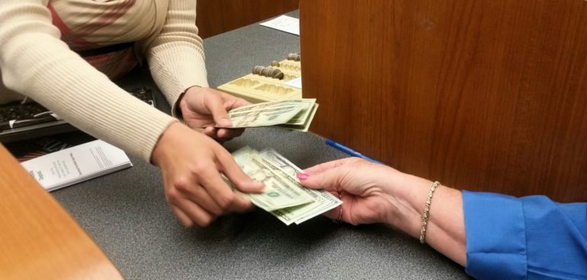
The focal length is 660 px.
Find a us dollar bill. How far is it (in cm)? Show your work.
Position in the image: (285, 178)
Opposite edges: (235, 151), (319, 214)
Apparent size = sqrt((319 - 235)^2 + (214 - 151)^2) = 105 px
True size: about 11.3 cm
Depth = focal length * true size / apparent size = 660 * 11.3 / 105 = 71.0 cm
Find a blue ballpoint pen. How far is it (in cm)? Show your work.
Position in the image: (350, 151)
Opposite edges: (326, 141), (384, 164)
Apparent size = sqrt((384 - 326)^2 + (164 - 141)^2) = 62 px
True size: about 7.8 cm
Depth = focal length * true size / apparent size = 660 * 7.8 / 62 = 83.0 cm
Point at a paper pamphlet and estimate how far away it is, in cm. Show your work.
Position in the image: (76, 164)
Opposite edges: (29, 173), (126, 155)
Apparent size = sqrt((126 - 29)^2 + (173 - 155)^2) = 99 px
True size: about 12.1 cm
Depth = focal length * true size / apparent size = 660 * 12.1 / 99 = 80.7 cm
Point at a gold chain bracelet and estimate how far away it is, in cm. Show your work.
Position in the image: (426, 212)
Opposite edges: (421, 242), (434, 181)
Apparent size = sqrt((434 - 421)^2 + (242 - 181)^2) = 62 px
True size: about 6.1 cm
Depth = focal length * true size / apparent size = 660 * 6.1 / 62 = 64.9 cm
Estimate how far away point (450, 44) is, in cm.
65.9
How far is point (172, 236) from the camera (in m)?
0.692
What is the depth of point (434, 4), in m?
0.656
